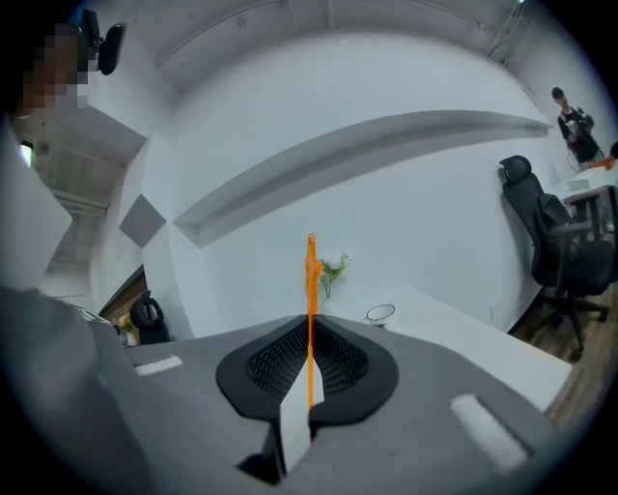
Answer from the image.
In camera coordinates, the spot at 275,115 has a depth of 533 millimeters.
In camera coordinates, the spot at 266,280 has a depth of 663 millimeters.
In camera coordinates, the spot at 300,111 has a depth of 516 millimeters.
In camera coordinates, the spot at 260,281 has a depth of 667 millimeters.
In camera coordinates, the spot at 314,233 has a depth of 639 millimeters.
